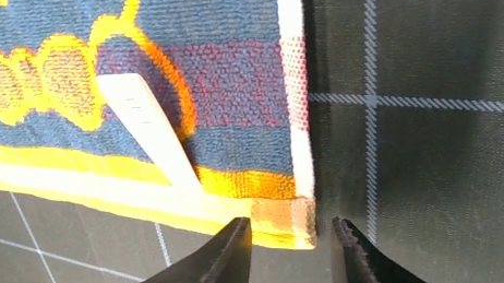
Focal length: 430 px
After going 7 centimetres forward, am I still short of the white care label at <127, 94>? Write 1 for yes and 0 for no.
0

Could you tell me how far to the left or right the white care label at <127, 94> is from the fingers? A rough figure will do. Don't use digits.
Left by six centimetres

